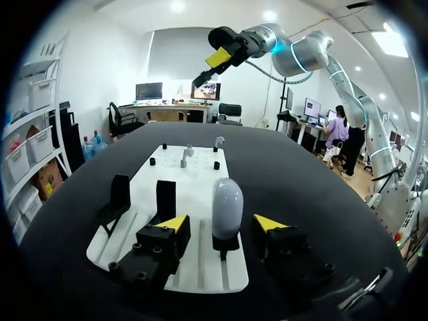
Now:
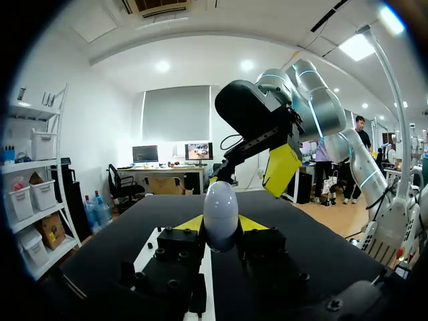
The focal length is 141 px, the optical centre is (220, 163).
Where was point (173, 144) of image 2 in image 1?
[179, 83]
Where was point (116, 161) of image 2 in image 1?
[118, 100]
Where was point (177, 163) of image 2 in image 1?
[181, 100]
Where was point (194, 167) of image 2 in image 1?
[199, 105]
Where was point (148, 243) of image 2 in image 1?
[151, 159]
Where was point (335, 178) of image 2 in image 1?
[338, 149]
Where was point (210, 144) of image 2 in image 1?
[218, 84]
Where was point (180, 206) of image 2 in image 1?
[187, 130]
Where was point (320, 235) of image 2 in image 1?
[336, 181]
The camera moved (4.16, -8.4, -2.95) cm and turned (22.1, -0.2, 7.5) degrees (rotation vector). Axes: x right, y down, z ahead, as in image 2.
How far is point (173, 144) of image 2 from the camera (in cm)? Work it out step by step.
Match in image 1: (179, 83)
Lens distortion: too large to triangulate
Depth ≈ 286.0 cm
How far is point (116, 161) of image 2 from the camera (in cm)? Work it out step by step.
Match in image 1: (118, 100)
Lens distortion: too large to triangulate
Depth ≈ 223.4 cm
